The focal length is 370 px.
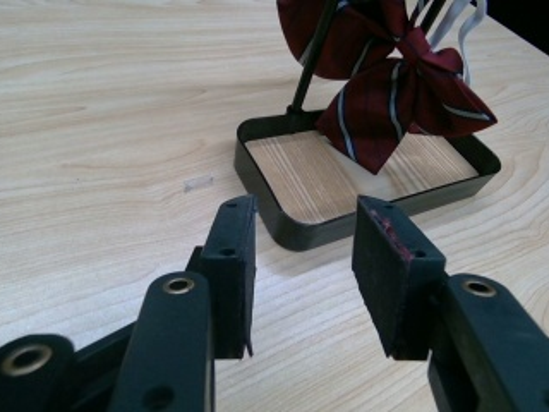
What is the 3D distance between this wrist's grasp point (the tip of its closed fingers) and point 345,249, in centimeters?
14.2

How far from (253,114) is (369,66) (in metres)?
0.108

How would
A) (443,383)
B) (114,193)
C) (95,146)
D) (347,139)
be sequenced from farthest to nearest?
(347,139) > (95,146) > (114,193) > (443,383)

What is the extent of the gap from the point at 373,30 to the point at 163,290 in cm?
21.6

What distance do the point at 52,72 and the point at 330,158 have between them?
0.235m

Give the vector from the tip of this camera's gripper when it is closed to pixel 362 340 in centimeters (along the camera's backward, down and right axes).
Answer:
(-9.8, 6.9, 4.2)

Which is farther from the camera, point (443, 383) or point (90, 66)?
point (90, 66)

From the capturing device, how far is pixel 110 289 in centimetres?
20.0

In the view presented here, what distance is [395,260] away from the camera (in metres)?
0.077

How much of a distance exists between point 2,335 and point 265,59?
314 millimetres

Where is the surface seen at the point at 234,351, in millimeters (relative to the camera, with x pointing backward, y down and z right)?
(-80, 31, -9)

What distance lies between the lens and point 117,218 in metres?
0.228

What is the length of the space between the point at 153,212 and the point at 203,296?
0.182 m

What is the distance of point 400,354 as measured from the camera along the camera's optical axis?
0.261 feet

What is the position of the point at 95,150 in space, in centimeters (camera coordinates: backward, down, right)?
(-25.7, -3.9, -12.5)

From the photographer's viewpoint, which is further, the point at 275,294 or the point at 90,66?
the point at 90,66

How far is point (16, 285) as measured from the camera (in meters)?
0.190

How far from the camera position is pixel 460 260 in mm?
264

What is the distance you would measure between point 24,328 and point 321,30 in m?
0.232

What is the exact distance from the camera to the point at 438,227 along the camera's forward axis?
27.9 cm

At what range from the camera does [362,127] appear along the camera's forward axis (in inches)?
10.75

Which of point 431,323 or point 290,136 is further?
point 290,136

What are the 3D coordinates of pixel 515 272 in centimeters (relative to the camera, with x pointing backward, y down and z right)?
(-26.8, 4.7, 17.3)

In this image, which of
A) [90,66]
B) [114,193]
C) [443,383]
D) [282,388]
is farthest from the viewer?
[90,66]

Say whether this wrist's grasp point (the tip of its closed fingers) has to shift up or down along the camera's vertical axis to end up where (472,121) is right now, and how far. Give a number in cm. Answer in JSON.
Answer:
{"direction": "up", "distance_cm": 5.7}

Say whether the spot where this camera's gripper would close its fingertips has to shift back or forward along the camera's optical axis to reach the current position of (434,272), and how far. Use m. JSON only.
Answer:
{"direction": "back", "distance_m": 0.040}

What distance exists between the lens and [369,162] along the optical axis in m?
0.284
